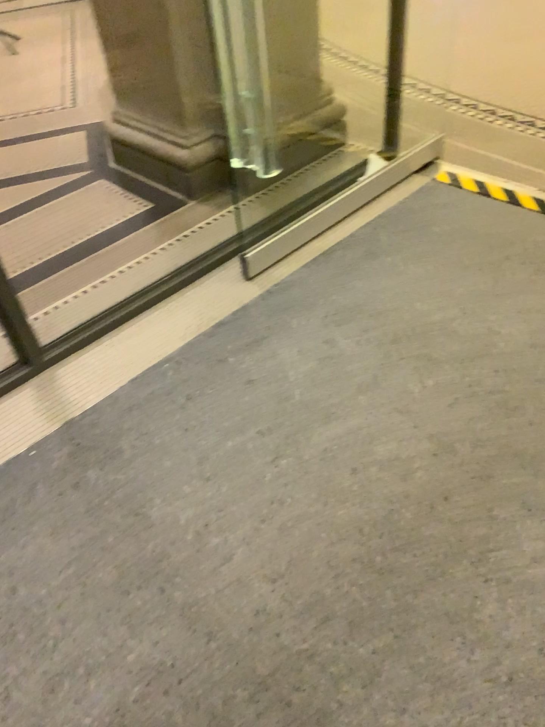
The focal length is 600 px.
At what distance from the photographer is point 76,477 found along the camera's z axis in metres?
1.70

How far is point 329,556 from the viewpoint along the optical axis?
1.45 meters

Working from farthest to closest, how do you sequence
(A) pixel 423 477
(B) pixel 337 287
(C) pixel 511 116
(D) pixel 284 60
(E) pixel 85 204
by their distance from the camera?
(D) pixel 284 60 → (C) pixel 511 116 → (E) pixel 85 204 → (B) pixel 337 287 → (A) pixel 423 477

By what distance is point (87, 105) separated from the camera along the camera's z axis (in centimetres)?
405

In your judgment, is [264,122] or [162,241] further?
[264,122]

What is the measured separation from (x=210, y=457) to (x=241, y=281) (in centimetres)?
86

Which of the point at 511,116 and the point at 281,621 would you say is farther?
the point at 511,116

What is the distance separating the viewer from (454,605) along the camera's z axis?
52.7 inches

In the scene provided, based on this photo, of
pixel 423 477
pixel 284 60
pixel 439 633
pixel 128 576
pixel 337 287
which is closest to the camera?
pixel 439 633

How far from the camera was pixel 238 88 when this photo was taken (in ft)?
8.47

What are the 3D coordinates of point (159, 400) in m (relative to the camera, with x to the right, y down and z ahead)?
(-0.36, 0.14, 1.90)

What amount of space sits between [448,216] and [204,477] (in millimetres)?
1616

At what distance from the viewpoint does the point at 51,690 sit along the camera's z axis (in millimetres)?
1278

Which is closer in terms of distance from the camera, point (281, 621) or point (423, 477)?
point (281, 621)

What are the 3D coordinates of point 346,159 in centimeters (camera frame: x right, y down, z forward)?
(38, -100, 306)

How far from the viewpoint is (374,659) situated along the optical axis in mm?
1269

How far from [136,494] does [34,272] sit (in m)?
1.27

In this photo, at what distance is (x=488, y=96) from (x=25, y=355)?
119 inches

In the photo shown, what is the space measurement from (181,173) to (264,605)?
2.06 m

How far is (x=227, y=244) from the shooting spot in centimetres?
256

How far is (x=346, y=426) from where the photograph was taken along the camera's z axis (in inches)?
69.0

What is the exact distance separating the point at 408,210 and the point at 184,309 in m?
1.12

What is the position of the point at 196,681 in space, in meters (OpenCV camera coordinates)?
(-0.16, 0.69, 1.27)
